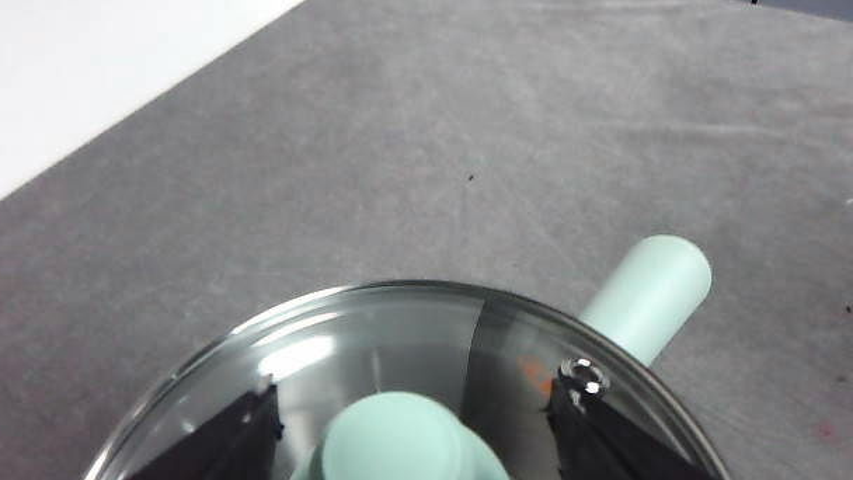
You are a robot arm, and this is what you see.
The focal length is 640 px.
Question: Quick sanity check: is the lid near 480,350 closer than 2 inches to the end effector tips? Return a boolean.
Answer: false

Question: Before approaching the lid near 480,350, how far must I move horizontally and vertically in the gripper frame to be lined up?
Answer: right 0.8 inches; down 1.1 inches

